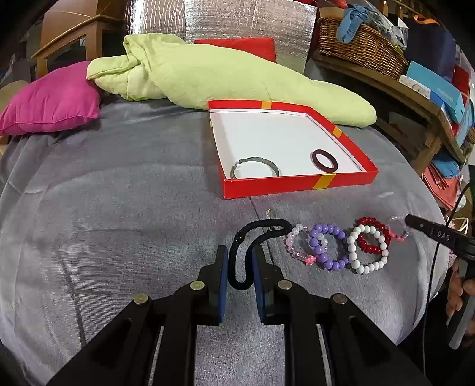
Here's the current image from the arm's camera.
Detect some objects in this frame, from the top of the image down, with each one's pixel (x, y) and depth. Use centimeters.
1. light green blanket: [154, 66]; 28.4 cm
2. red box lid: [232, 188]; 20.3 cm
3. red bead bracelet: [381, 232]; 19.4 cm

